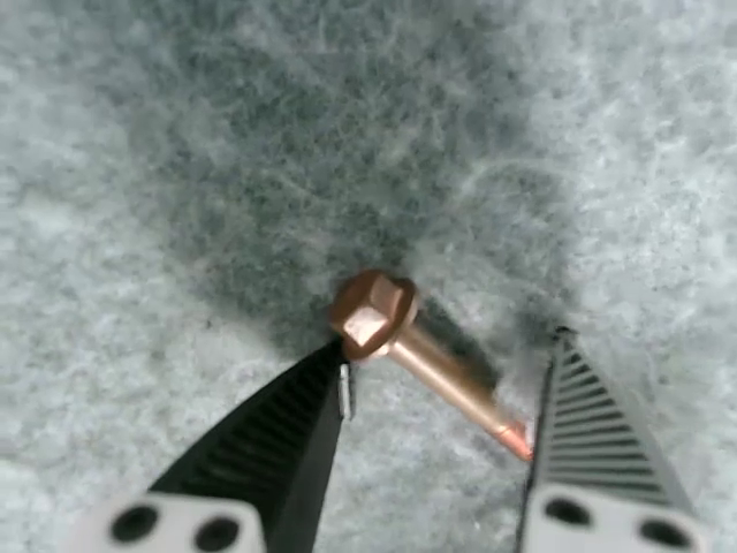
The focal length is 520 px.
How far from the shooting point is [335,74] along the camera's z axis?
96 mm

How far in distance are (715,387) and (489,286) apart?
0.230ft

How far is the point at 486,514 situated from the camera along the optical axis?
0.455ft

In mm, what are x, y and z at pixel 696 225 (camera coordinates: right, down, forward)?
(74, -12, 117)

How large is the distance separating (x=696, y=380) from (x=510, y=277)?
0.198ft

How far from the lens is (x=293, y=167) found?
0.332ft

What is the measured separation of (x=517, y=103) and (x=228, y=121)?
0.184 feet

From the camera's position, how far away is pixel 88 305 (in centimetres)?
10.5

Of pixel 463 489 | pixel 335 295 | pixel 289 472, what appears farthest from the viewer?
pixel 463 489

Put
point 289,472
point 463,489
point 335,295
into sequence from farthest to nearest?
1. point 463,489
2. point 335,295
3. point 289,472

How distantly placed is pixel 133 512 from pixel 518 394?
0.287 ft

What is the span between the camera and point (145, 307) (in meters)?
0.11

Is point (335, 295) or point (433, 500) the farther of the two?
point (433, 500)

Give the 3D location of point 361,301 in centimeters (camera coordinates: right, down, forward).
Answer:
(-0.1, 0.5, 10.7)

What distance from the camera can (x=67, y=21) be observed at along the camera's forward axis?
0.290ft

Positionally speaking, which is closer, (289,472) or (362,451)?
(289,472)

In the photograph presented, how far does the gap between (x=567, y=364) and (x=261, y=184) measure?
73 mm

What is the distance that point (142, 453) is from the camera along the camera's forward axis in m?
0.12

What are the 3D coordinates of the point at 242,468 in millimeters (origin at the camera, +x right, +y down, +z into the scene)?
(-21, 32, 89)

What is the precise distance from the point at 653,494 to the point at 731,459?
0.09 metres

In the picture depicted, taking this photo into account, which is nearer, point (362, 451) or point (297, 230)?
point (297, 230)

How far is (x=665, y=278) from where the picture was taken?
12.1 centimetres

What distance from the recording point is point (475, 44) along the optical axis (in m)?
0.10
